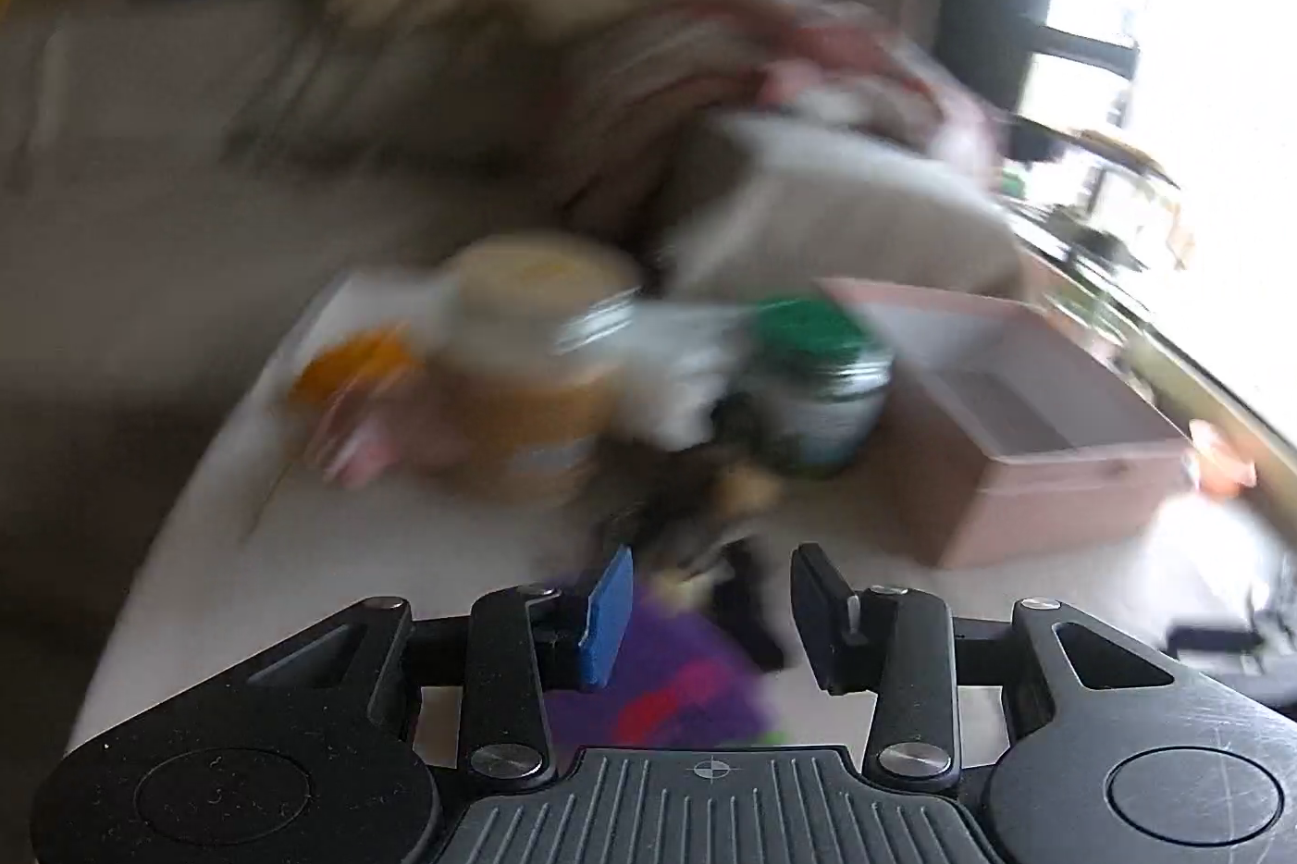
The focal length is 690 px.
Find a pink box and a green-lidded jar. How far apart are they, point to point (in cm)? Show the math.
Pink box: at (1007, 481), depth ≈ 30.5 cm
Green-lidded jar: at (817, 380), depth ≈ 32.0 cm
Offset across the image ≈ 10.2 cm
Depth offset = 32.0 − 30.5 = 1.5 cm
Straight-line distance = √(offset across the image² + depth offset²) = √(10.2² + 1.5²) = 10.3 cm
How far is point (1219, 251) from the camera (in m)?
2.186
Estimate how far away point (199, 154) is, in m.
0.818
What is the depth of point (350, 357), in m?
0.316
